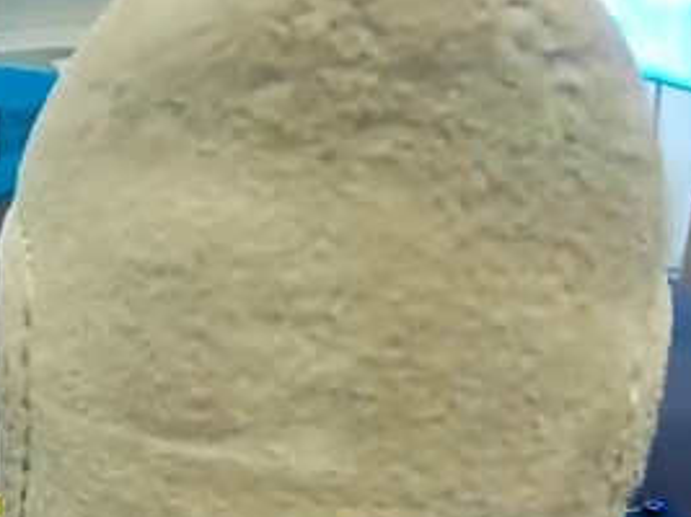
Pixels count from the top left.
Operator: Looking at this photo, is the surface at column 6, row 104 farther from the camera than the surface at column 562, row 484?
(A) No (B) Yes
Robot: (B) Yes
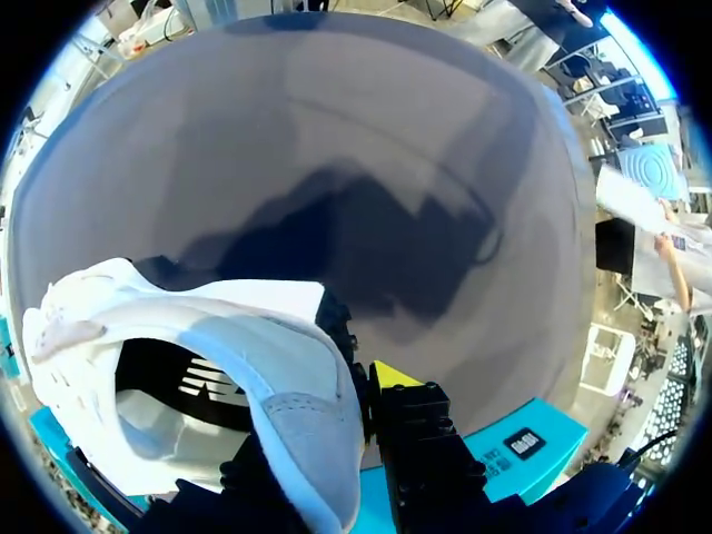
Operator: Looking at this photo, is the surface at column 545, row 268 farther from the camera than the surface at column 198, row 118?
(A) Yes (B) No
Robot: (A) Yes
